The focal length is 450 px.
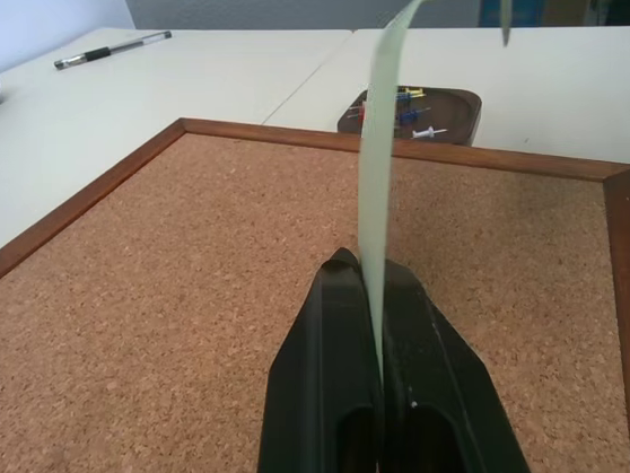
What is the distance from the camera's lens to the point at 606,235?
188 mm

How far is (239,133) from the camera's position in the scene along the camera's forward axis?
29.8 centimetres

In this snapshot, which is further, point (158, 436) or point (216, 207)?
point (216, 207)

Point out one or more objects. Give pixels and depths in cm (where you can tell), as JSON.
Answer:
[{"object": "green note", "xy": [379, 126]}, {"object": "dark tray", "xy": [458, 105], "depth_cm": 30.4}]

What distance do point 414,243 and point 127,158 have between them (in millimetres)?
199

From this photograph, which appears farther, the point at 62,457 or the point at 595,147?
the point at 595,147

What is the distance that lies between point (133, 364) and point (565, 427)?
14.5 cm

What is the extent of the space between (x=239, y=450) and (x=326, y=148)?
0.612ft

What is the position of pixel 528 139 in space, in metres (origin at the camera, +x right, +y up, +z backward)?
(0.133, 0.060, -0.270)

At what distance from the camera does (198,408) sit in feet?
0.482

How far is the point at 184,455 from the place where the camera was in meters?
0.135

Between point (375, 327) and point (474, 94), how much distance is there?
0.290m

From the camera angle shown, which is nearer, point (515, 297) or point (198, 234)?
point (515, 297)

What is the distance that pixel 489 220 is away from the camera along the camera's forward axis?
8.02 inches

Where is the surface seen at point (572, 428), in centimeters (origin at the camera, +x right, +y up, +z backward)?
(7.6, -5.7, -12.8)

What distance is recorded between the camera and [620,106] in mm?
290

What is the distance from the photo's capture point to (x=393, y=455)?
0.061 metres

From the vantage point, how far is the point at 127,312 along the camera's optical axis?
18.5 centimetres
